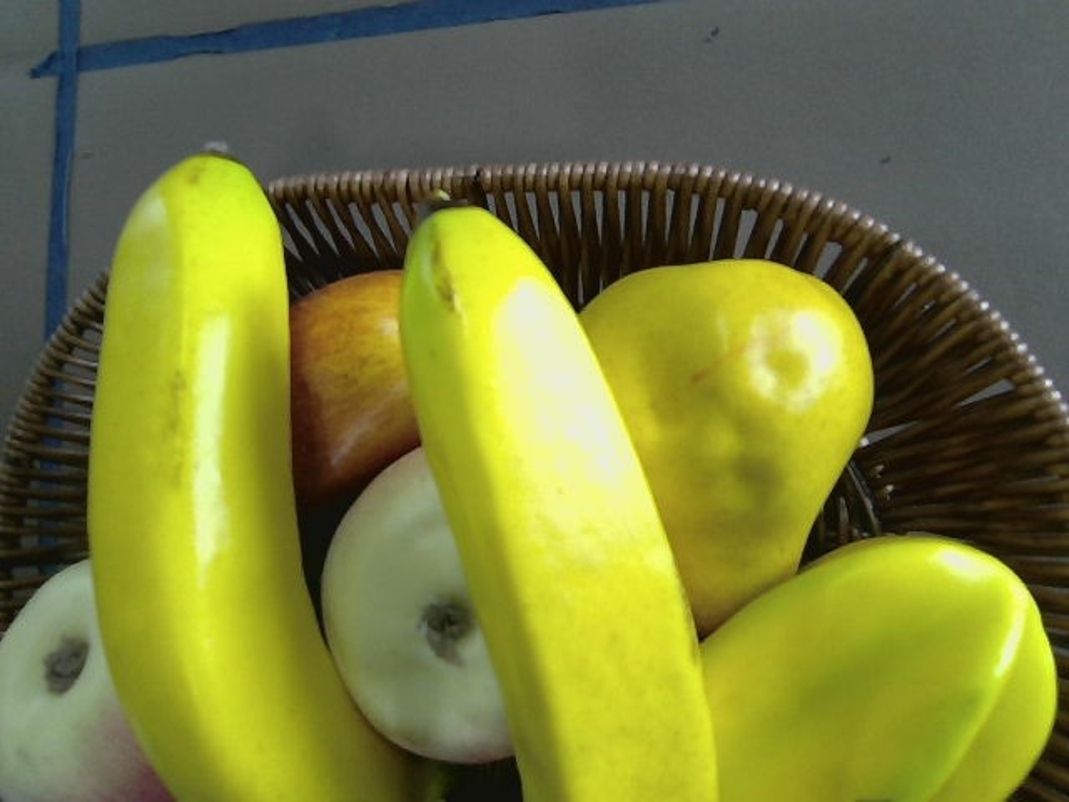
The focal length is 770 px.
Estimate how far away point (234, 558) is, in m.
0.157
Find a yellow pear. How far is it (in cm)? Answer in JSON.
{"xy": [735, 401], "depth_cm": 15.1}
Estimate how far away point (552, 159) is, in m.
0.249
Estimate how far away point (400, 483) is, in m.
0.181
